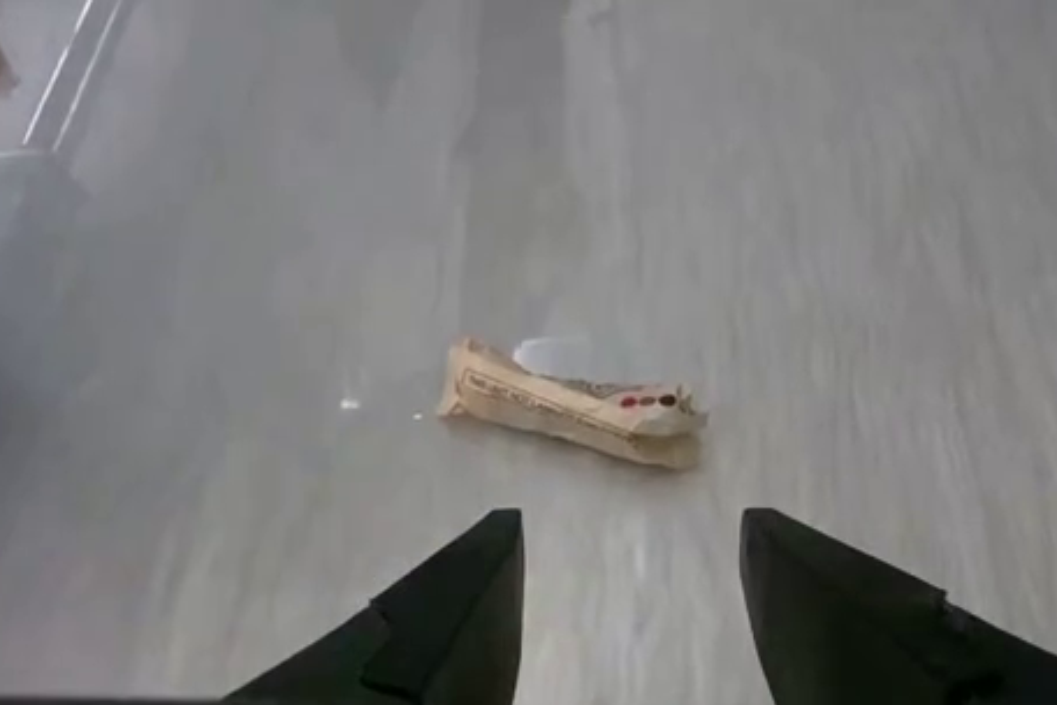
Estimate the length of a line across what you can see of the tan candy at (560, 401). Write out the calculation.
Real size: about 7.2 cm
Edges: (445, 375), (698, 433)
Size in pixels = sqrt((698 - 445)^2 + (433 - 375)^2) = 260 px
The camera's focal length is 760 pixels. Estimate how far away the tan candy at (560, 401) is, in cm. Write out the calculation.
Distance from the camera = focal length * real size / size in pixels = 760 * 7.2 / 260 = 21.0 cm
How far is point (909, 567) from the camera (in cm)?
18.9
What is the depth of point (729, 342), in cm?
22.5
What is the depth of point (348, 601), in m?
0.200
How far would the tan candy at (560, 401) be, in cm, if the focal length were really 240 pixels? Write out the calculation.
Distance from the camera = focal length * real size / size in pixels = 240 * 7.2 / 260 = 6.6 cm
